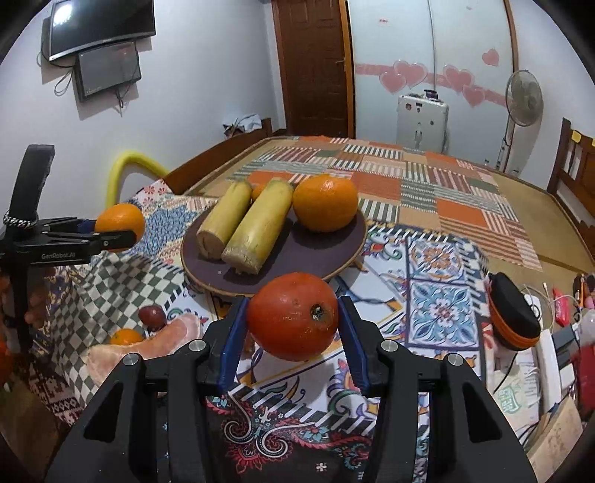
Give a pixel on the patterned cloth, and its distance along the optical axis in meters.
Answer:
(439, 297), 0.169 meters

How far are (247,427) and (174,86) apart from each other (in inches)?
69.87

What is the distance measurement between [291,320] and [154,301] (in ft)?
0.57

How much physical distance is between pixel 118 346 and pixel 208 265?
116 millimetres

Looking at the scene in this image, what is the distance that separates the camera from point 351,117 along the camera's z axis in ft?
5.68

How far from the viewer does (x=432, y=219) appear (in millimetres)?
554

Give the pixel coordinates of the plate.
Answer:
[275, 275]

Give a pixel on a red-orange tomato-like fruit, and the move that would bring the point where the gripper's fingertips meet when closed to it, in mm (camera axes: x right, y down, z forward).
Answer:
(293, 316), offset (0, -6, -31)

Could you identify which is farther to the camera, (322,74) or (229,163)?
(322,74)

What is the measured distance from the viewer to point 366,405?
0.12 meters

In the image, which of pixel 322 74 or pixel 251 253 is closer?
pixel 251 253

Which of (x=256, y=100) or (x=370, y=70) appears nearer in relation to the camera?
(x=370, y=70)

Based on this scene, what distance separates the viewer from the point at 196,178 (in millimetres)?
864

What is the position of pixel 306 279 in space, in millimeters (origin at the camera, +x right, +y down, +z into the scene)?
(8, 16, 112)

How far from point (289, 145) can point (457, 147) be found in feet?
4.93

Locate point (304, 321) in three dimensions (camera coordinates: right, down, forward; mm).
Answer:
(6, 33, 98)

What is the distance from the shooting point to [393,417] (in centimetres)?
4.5

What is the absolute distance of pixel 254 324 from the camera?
103mm

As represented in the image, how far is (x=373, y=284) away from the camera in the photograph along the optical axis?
0.633ft

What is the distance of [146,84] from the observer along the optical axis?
947 millimetres

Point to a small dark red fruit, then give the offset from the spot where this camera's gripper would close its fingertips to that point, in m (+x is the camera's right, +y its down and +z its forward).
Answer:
(153,316), offset (-0.120, 0.024, 0.037)
